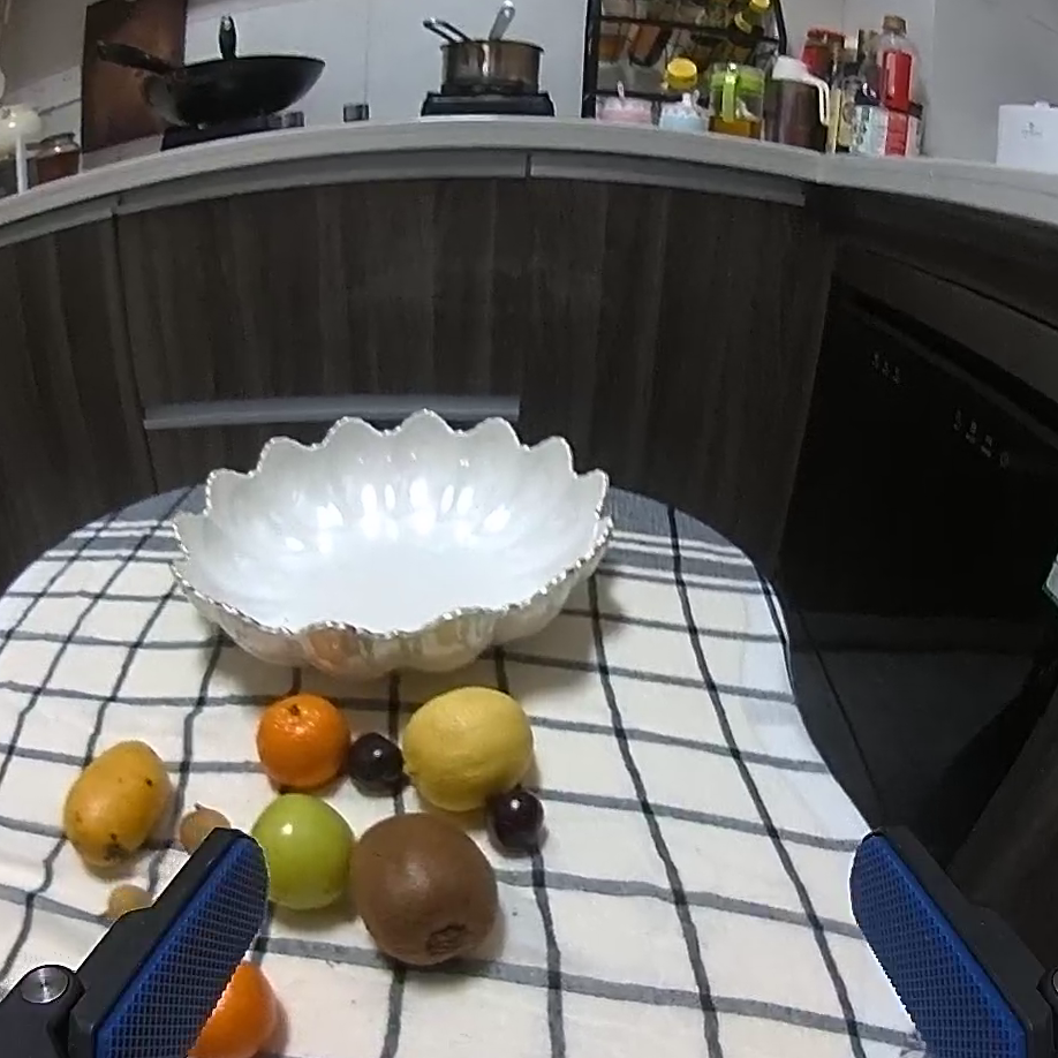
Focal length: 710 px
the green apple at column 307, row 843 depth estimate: 10.2 inches
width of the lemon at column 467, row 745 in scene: 2.3 inches
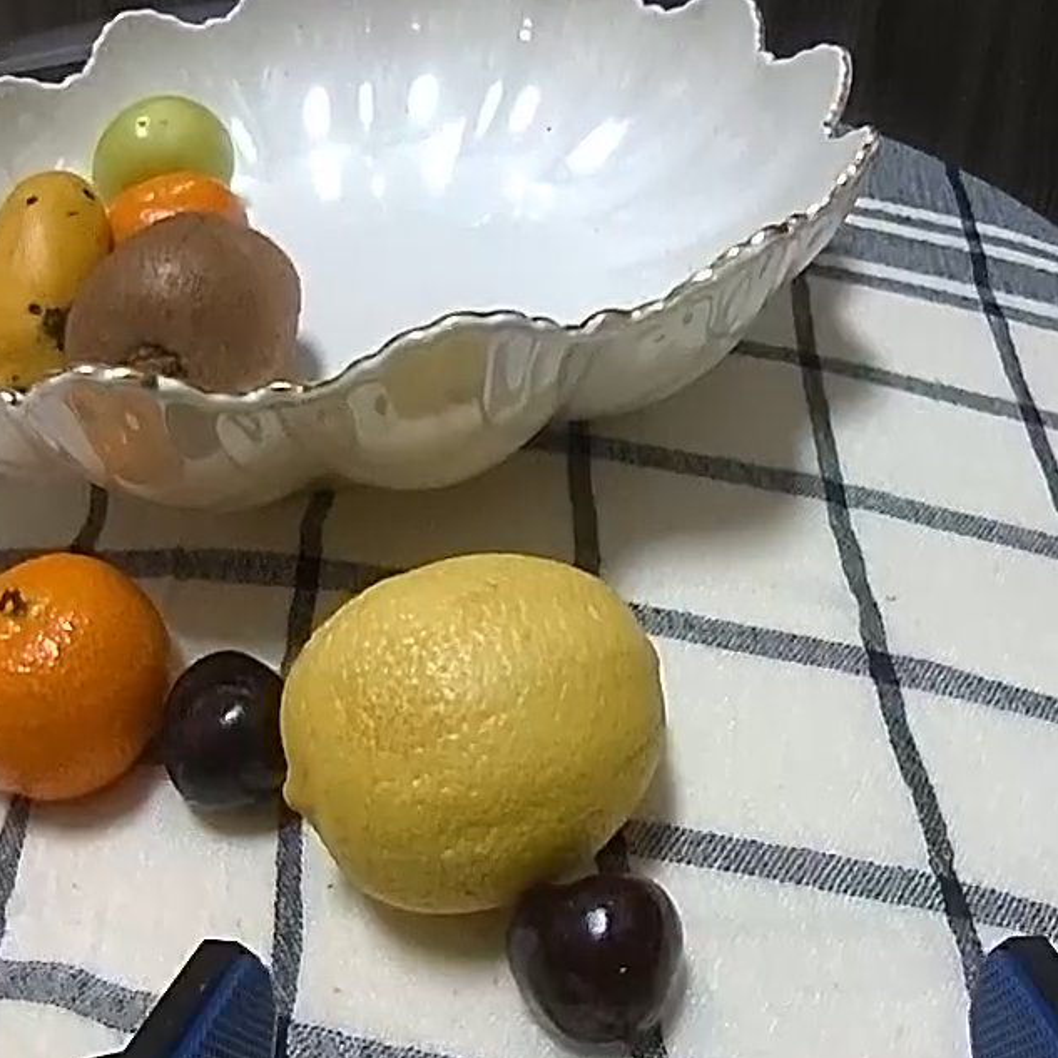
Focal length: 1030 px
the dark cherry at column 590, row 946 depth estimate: 5.7 inches
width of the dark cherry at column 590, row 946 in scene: 1.0 inches
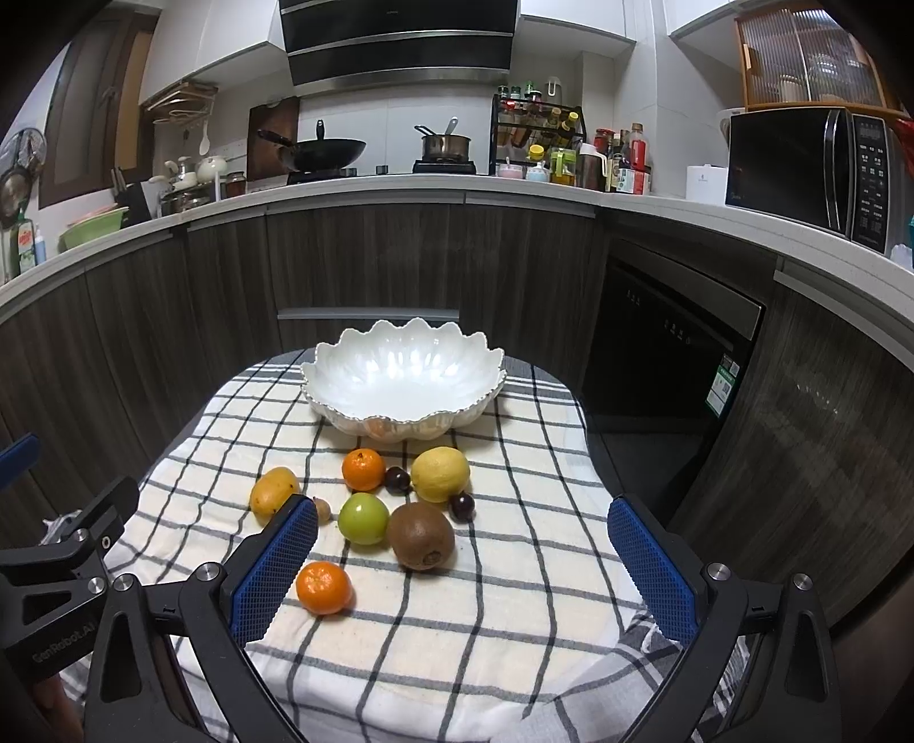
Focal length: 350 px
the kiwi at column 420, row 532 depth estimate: 10.6 inches
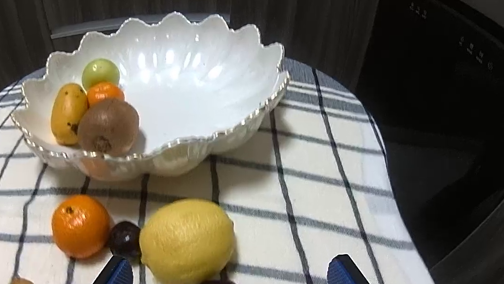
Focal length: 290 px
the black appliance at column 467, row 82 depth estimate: 12.8 inches
